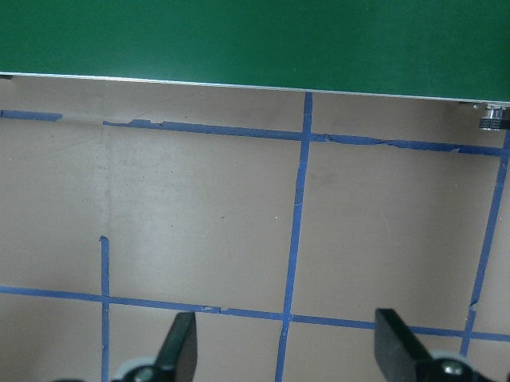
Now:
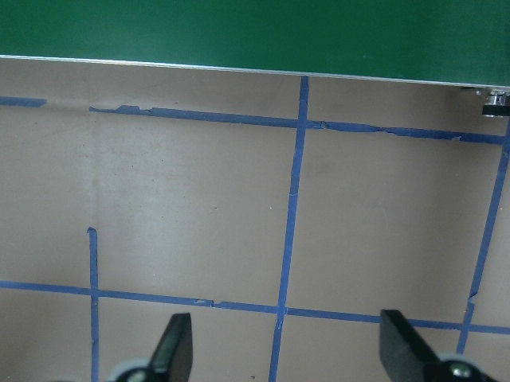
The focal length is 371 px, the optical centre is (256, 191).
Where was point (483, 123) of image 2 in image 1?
[481, 136]
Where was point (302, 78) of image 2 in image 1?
[306, 93]
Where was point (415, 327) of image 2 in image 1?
[416, 332]
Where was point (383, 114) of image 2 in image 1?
[384, 128]
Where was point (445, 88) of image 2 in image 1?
[444, 102]
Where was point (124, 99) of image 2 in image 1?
[136, 113]
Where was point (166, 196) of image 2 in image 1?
[175, 206]
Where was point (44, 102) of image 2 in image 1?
[60, 116]
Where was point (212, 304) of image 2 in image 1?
[219, 311]
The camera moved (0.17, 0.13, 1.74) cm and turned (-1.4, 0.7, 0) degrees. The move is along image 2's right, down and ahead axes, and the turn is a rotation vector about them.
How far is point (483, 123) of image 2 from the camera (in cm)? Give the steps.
Match in image 1: (481, 136)
Lens distortion: small
Without the rotation = (481, 136) rotated by (1.4, -0.7, 0) degrees = (476, 127)
Disparity in x = 476 - 483 = -7 px, too small to triangulate
Depth by eye ≈ 42.0 cm
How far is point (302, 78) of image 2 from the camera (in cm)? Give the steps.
Match in image 1: (306, 93)
Lens distortion: small
Without the rotation = (306, 93) rotated by (1.4, -0.7, 0) degrees = (302, 83)
Disparity in y = 83 - 78 = 5 px, too small to triangulate
Depth by eye ≈ 41.9 cm
